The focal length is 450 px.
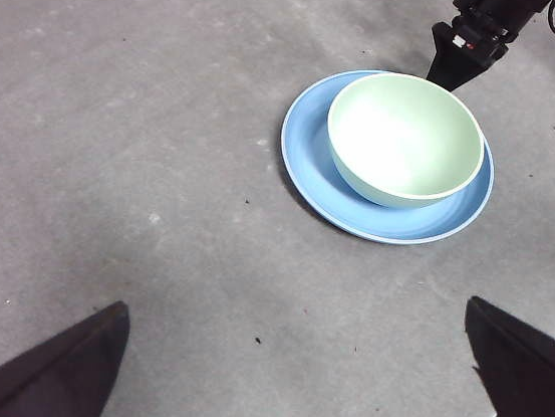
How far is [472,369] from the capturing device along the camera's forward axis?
348 millimetres

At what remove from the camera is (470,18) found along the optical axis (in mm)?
410

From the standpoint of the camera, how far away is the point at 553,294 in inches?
15.12

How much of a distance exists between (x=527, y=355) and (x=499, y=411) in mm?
22

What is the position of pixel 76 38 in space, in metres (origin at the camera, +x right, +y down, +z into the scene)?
(-0.214, -0.182, 0.500)

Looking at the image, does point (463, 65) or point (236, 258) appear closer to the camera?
point (236, 258)

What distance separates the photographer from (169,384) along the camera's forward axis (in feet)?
1.080

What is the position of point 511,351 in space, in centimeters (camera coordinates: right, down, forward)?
(5.0, 3.0, 9.5)

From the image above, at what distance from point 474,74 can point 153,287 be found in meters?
0.358

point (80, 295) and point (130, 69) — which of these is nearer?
point (80, 295)

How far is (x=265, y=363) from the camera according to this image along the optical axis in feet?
1.115

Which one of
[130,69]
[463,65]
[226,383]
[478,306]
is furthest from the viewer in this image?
[130,69]

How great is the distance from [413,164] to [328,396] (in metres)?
0.231

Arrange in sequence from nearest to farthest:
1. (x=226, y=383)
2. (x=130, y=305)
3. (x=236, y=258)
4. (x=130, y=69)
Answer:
(x=226, y=383)
(x=130, y=305)
(x=236, y=258)
(x=130, y=69)

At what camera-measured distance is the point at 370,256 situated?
1.284ft

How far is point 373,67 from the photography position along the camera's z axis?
0.514 m

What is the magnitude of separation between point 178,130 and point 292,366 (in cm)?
24.5

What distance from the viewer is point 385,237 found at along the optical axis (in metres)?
0.381

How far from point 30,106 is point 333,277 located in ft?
1.082

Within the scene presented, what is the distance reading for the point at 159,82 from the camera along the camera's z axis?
47.7 centimetres

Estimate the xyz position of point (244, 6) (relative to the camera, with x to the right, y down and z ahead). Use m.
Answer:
(-0.040, -0.243, 0.551)

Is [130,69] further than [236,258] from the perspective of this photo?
Yes

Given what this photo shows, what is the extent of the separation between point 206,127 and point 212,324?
0.643 feet
